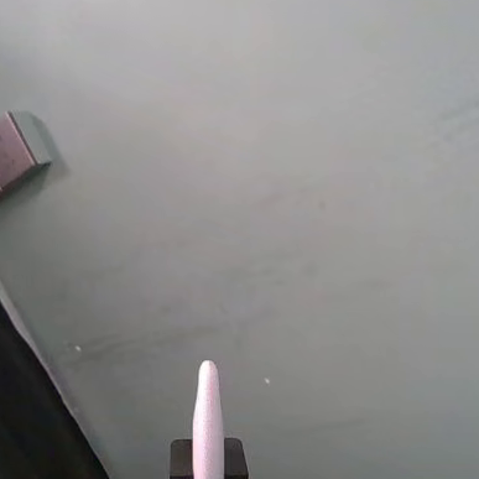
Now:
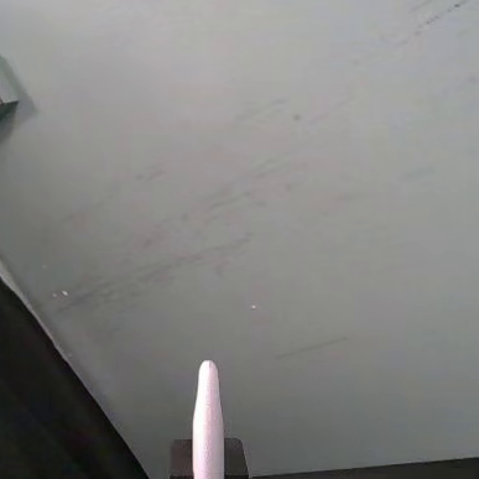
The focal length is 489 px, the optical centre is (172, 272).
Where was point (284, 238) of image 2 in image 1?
[302, 316]
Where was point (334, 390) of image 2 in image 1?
[344, 472]
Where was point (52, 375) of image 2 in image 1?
[57, 430]
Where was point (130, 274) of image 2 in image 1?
[145, 336]
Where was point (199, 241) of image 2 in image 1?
[218, 312]
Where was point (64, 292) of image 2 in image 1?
[78, 347]
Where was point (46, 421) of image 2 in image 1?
[46, 476]
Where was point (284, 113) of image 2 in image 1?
[310, 198]
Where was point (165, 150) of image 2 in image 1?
[191, 221]
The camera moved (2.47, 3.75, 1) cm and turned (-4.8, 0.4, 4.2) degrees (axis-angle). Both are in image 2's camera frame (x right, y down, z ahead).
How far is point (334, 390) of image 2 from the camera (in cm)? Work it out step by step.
Match in image 1: (344, 472)
Lens distortion: small
With the camera's turn undone = (344, 472) rotated by (4.8, -0.4, -4.2) degrees = (348, 413)
Disparity in y = 413 − 390 = 23 px
Pixels from centre = 413 − 272 = 141 px
Depth = (focal length × move down − pixels from centre × move ahead) ÷ disparity = (489 × 3.75 − 141 × 1) ÷ 23 = (1833.75 − 141) ÷ 23 = 1692.75 ÷ 23 = 73.6 cm
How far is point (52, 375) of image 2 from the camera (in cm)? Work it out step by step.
Match in image 1: (57, 430)
Lens distortion: small
With the camera's turn undone = (57, 430) rotated by (4.8, -0.4, -4.2) degrees = (66, 394)
Disparity in y = 394 − 375 = 19 px
Pixels from centre = 394 − 272 = 122 px
Depth = (focal length × move down − pixels from centre × move ahead) ÷ disparity = (489 × 3.75 − 122 × 1) ÷ 19 = (1833.75 − 122) ÷ 19 = 1711.75 ÷ 19 = 90.1 cm
